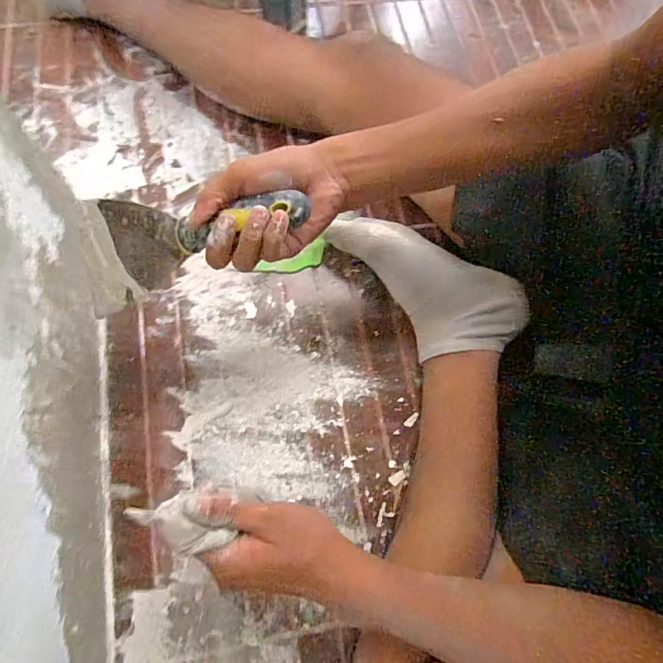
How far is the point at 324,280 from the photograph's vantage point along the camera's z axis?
51.9 cm

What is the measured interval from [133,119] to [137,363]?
33.4 centimetres

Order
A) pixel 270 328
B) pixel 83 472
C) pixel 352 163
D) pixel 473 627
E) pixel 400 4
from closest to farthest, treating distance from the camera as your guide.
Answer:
1. pixel 473 627
2. pixel 352 163
3. pixel 83 472
4. pixel 270 328
5. pixel 400 4

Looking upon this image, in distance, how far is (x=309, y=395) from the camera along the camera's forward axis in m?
0.470

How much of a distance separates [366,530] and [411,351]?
19.2 centimetres

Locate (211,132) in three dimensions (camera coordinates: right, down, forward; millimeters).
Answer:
(-158, -262, 580)

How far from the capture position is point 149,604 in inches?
15.73

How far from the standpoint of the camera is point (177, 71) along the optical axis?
1.968ft

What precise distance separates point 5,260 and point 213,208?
0.515 ft

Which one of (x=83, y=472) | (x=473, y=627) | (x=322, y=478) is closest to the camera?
(x=473, y=627)

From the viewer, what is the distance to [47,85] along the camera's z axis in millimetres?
592

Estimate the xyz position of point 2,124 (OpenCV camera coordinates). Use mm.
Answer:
(-265, -167, 355)

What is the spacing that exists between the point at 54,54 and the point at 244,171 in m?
0.501

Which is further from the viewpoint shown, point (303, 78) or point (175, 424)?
point (303, 78)

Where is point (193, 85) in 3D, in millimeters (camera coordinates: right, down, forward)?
(-185, -330, 592)

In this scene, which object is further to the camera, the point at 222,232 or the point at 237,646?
the point at 237,646

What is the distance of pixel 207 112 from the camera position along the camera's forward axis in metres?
0.596

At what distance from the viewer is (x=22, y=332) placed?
0.326 m

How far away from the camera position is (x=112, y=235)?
371 mm

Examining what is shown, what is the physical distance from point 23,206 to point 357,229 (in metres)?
0.299

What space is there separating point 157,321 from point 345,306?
0.690 feet

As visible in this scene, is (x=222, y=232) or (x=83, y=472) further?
(x=83, y=472)

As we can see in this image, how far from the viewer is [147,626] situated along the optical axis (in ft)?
1.292
